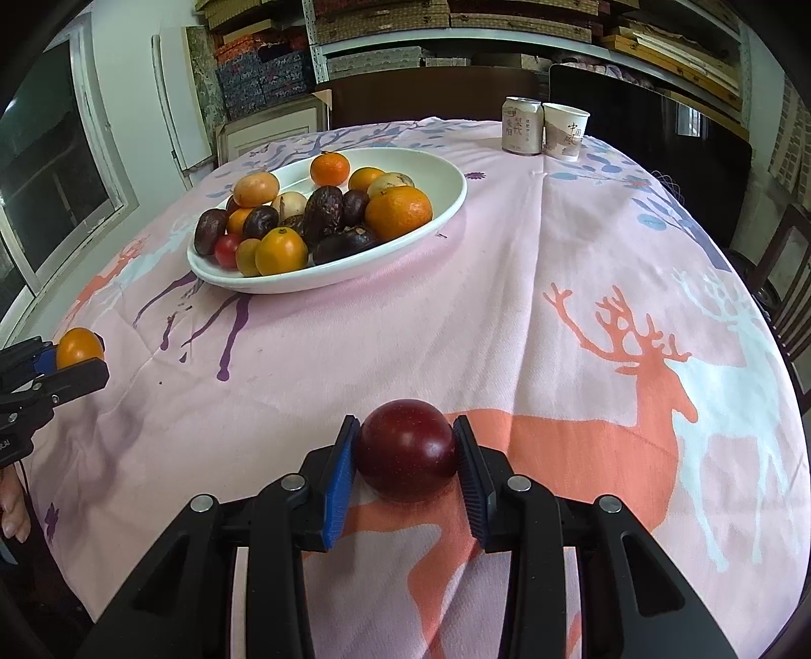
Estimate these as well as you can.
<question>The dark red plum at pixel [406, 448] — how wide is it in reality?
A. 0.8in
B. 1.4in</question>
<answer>B</answer>
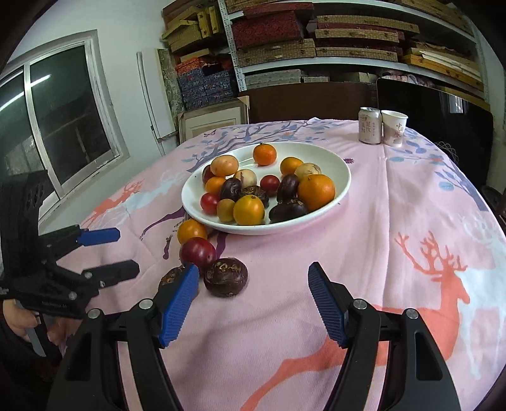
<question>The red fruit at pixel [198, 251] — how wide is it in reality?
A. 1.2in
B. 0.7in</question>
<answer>A</answer>
